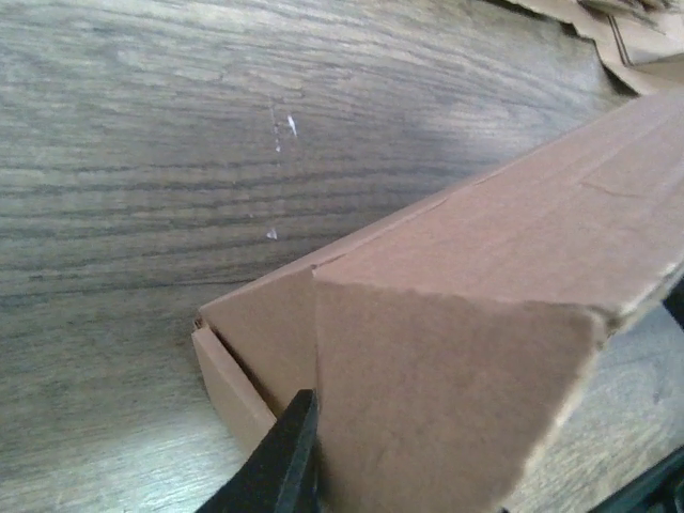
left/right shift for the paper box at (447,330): 1.3 centimeters right
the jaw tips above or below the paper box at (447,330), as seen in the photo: below
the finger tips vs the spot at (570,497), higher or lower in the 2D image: higher
